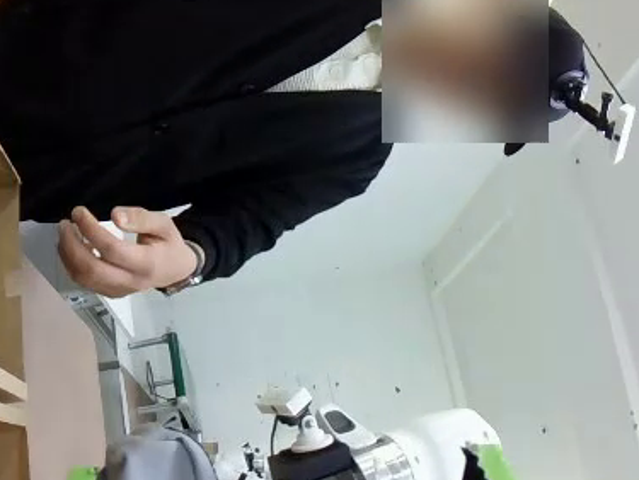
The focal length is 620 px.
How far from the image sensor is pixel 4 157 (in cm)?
56.7

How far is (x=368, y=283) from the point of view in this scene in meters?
4.247

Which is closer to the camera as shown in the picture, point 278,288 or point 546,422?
point 546,422

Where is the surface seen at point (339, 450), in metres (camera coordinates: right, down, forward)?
(0.021, 0.190, 0.538)

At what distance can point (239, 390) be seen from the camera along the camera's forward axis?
3.783 m

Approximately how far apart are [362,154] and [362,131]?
1.45 inches

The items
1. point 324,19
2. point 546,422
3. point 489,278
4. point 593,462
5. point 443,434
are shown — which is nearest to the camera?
point 443,434

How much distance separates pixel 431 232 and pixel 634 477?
2.197 metres

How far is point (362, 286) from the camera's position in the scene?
166.53 inches

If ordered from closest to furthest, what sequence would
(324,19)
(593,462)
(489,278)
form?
(324,19)
(593,462)
(489,278)

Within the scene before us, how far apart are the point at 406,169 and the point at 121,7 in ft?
9.946

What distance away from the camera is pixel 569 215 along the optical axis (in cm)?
291.0

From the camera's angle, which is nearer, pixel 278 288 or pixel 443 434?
pixel 443 434

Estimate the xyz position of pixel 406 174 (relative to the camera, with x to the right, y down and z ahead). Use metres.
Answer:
(0.516, -0.392, 3.637)

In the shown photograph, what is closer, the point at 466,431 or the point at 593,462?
the point at 466,431

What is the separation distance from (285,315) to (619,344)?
219.0 cm

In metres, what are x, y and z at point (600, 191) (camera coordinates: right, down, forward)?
(1.314, -0.250, 2.693)

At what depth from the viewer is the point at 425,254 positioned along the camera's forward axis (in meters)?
4.366

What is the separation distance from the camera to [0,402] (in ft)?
1.521

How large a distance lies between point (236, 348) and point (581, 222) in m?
2.247

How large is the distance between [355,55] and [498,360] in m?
3.163

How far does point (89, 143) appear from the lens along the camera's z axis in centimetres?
69.9

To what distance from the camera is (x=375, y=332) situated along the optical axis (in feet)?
13.444
